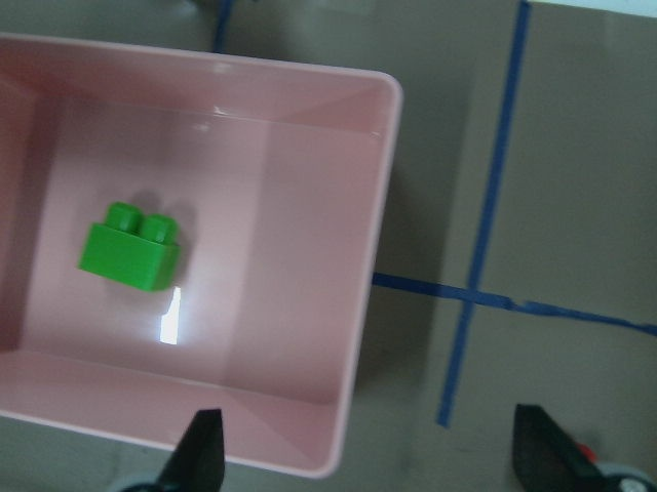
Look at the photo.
How much lateral travel brings the tool tip in line with the green block? No need to be exact.
=> Centering the tool tip on the green block calls for a sideways translation of 16 centimeters left.
How far away along the pointing direction is the green block from the gripper fingertips? No need to be exact.
=> The forward distance from the fingertips along the gripper's pointing direction to the green block is 20 centimeters.
